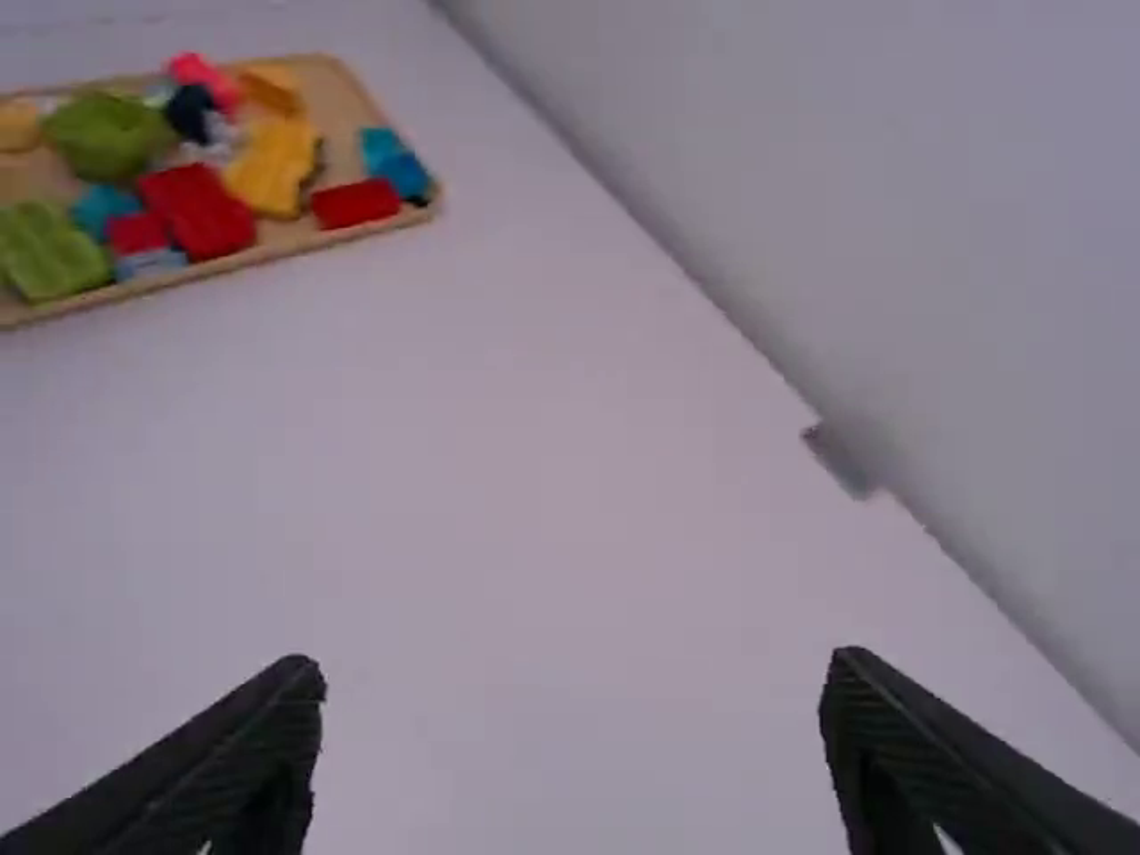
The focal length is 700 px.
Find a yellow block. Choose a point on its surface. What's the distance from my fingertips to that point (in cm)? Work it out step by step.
Where the fingertips would meet: at (577, 691), depth ≈ 9.5 cm
Yellow block: at (268, 177), depth ≈ 55.6 cm
Forward = object depth - fingertip depth = 55.6 - 9.5 = 46.1 cm
Right of the fingertips ≈ -24.4 cm
Down from the fingertips ≈ -24.2 cm
Distance = sqrt(forward^2 + right^2 + down^2) = sqrt(46.1^2 + (-24.4)^2 + (-24.2)^2) = 57.5 cm
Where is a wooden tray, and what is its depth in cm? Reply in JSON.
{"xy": [342, 107], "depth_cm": 66.5}
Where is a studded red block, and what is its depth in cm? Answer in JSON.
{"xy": [207, 221], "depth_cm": 51.5}
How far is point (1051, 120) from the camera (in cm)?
36.8
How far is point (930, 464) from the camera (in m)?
0.503
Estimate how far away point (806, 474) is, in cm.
51.1
